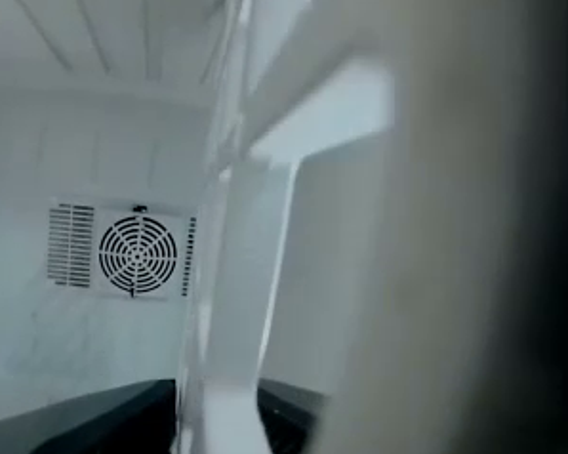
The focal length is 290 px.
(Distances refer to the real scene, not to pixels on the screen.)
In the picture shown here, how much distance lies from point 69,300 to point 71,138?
146 millimetres

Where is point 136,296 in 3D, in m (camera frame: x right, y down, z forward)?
(-0.132, 0.064, 0.232)

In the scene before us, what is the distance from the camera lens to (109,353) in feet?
0.71

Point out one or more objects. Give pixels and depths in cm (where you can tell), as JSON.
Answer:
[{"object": "round fan grille", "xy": [140, 252], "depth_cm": 23.1}, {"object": "shelf", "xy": [244, 147]}]

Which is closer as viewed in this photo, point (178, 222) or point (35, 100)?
point (35, 100)

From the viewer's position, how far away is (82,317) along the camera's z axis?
0.21m

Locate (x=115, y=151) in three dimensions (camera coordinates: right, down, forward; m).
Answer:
(-0.140, -0.068, 0.214)

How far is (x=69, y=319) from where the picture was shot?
204 mm

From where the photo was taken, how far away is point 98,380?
7.93 inches

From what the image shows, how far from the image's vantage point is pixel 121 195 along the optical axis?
0.23m

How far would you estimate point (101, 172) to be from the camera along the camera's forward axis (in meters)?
0.21

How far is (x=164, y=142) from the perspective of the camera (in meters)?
0.23

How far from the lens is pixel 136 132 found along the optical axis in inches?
8.37

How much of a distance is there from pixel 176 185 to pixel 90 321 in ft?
0.49

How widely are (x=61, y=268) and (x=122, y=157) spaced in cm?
11.6

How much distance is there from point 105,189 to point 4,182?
88 millimetres
